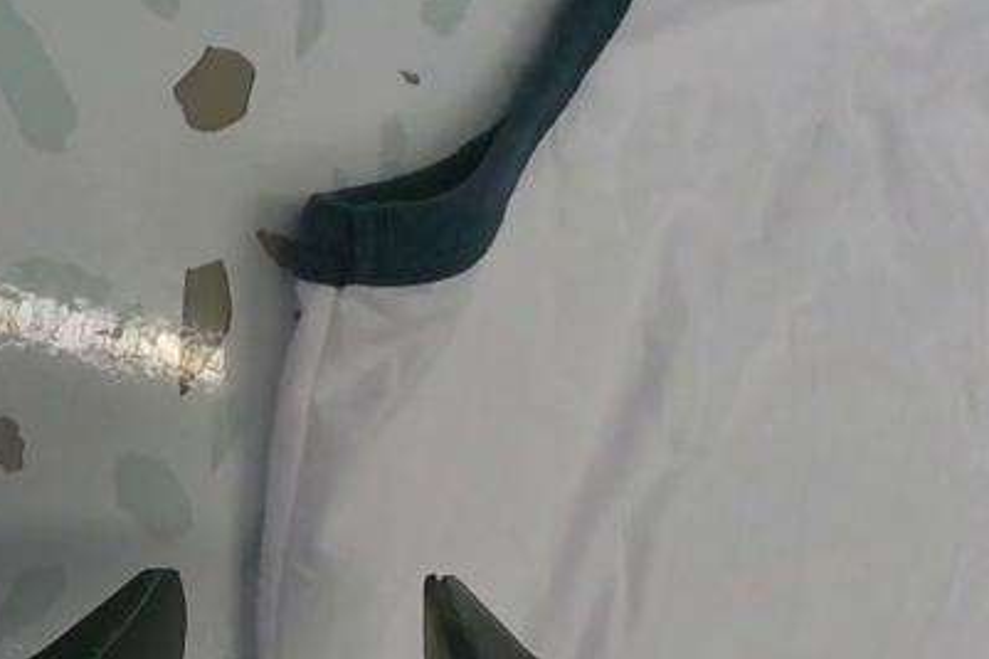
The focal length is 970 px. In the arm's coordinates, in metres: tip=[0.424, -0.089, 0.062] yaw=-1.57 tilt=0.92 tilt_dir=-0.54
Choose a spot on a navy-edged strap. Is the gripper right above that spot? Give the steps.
Navy-edged strap: at (418, 228)
Where the gripper would land: (163, 537)
Error right in the picture ≈ 0.057 m
Error up in the picture ≈ 0.064 m
Picture right, in the arm's axes = (cos(yaw), sin(yaw)) = (cos(-1.57), sin(-1.57)) = (0.001, -1.000)
Picture up, in the arm's axes = (-sin(yaw), cos(yaw)) = (1.000, 0.001)
Move = error right * picture right + error up * picture up = 0.057 * (0.001, -1.000) + 0.064 * (1.000, 0.001) = (0.064, -0.057) m
Target = tip + move = (0.424, -0.089) + (0.064, -0.057) = (0.488, -0.146) m
Length of the move = sqrt(0.064^2 + (-0.057)^2) = 0.086 m
Lined up (within 0.02 m)? 0.086 >= 0.02, so no
